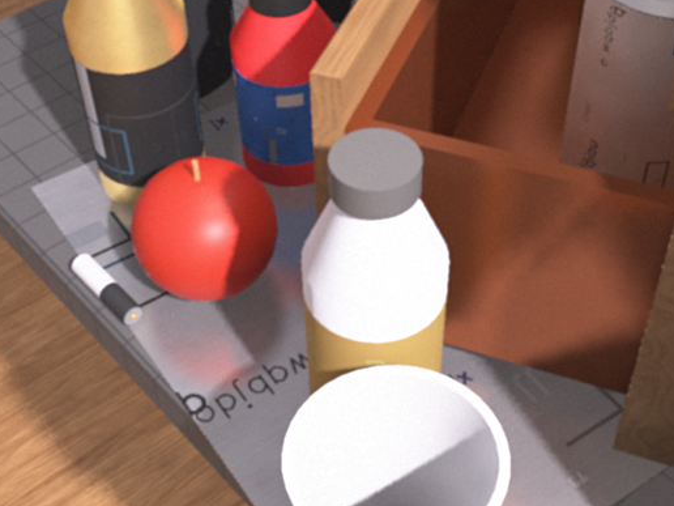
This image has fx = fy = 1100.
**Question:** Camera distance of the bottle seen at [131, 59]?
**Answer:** About 19.1 inches

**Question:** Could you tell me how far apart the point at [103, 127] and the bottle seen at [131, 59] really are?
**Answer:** About 1.8 inches

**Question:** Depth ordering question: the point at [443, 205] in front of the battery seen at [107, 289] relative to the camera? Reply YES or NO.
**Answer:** YES

